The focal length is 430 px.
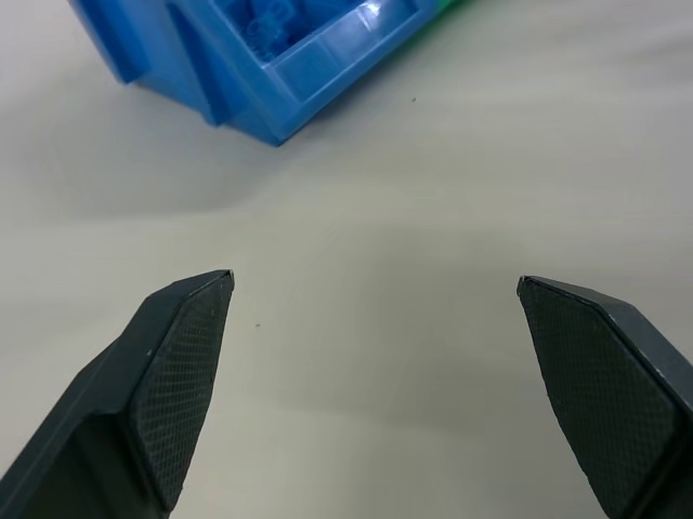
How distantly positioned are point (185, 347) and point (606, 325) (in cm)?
7.0

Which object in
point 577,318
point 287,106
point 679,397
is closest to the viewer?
point 679,397

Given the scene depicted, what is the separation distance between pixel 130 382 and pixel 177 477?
2.1 cm

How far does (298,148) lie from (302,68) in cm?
4.0

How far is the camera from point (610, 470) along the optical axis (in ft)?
0.227

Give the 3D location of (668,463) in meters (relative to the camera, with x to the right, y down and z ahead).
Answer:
(0.045, 0.028, 0.059)

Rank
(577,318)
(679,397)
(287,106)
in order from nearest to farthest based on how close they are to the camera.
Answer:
(679,397) < (577,318) < (287,106)

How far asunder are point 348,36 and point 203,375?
176mm

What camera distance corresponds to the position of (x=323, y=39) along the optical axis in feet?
0.637

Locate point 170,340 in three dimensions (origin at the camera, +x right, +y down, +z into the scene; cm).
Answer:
(-2.8, 1.2, 6.7)

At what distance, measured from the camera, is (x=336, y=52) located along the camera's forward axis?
19.7 cm

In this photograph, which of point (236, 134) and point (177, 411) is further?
point (236, 134)

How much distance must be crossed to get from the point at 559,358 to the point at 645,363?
24mm

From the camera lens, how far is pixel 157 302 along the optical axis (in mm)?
74

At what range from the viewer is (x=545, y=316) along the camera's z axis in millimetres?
91

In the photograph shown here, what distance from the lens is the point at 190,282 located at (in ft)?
0.279

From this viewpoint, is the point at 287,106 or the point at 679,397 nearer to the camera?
the point at 679,397

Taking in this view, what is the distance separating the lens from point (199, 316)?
0.263 feet

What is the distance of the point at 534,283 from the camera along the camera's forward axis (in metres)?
0.096

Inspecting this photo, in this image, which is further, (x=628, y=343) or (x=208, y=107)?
(x=208, y=107)

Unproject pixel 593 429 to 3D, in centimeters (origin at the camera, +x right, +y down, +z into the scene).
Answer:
(4.3, 2.9, 7.3)

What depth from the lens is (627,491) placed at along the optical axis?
0.215ft

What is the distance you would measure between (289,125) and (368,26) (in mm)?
64
